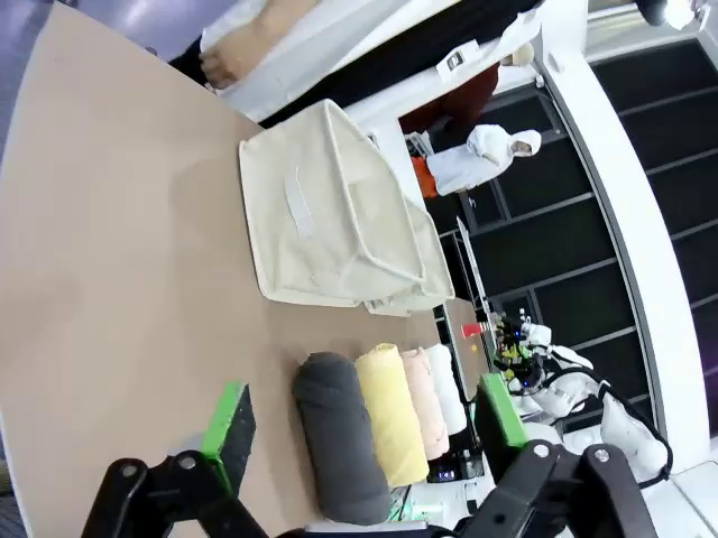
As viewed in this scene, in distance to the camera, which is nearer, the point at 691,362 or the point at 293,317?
the point at 293,317

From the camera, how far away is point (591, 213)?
13.674 ft

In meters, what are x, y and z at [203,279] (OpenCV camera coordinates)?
(-0.151, 0.004, 0.379)

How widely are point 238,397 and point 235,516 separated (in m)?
0.056

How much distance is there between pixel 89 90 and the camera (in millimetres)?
287

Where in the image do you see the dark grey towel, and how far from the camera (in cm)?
(336,444), 41.4 cm

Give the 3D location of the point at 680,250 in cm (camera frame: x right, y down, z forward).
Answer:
(381.2, -30.1, 372.1)

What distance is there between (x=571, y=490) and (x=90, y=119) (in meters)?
0.404

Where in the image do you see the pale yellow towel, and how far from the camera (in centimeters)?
(390, 413), 57.4 centimeters

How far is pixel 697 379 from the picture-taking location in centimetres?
344.7

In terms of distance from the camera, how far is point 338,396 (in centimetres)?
42.7

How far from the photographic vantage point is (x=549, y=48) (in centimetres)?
401.6

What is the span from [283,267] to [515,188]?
4605 millimetres

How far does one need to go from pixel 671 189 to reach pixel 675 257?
0.818 meters

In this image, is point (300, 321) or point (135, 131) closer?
point (135, 131)

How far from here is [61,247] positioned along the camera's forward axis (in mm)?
240

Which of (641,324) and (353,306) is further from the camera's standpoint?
(641,324)

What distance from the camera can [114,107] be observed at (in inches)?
12.46

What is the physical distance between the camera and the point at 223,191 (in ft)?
1.483
